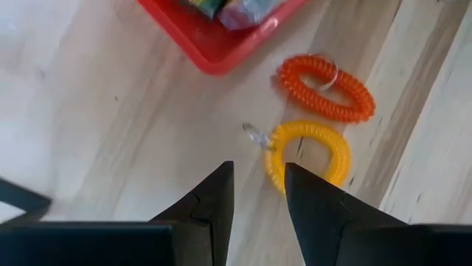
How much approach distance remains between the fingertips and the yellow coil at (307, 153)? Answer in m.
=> 0.042 meters
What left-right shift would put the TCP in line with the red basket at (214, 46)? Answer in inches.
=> Left 0.9 inches
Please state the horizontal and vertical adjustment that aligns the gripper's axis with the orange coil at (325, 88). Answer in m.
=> Right 0.044 meters; up 0.032 meters
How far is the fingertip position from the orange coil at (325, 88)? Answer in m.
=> 0.076 meters
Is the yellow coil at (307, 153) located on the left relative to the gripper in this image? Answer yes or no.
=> No
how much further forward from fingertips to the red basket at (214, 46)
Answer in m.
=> 0.052 meters
